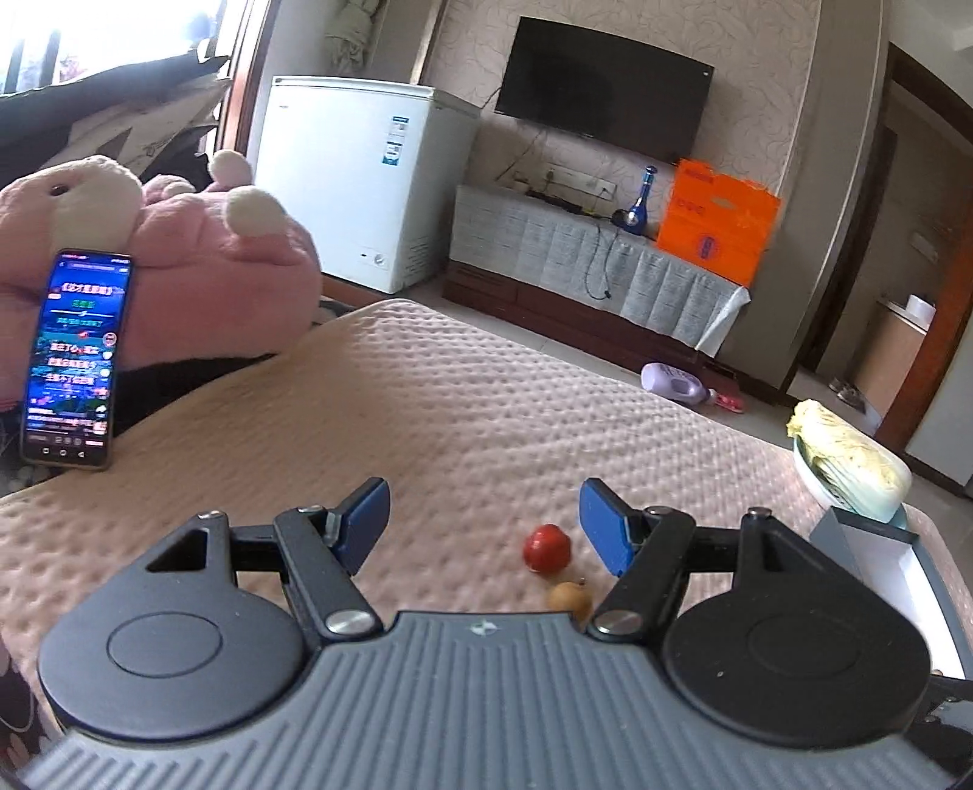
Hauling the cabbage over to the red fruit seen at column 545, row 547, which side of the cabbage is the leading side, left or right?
Left
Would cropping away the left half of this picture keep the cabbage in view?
Yes
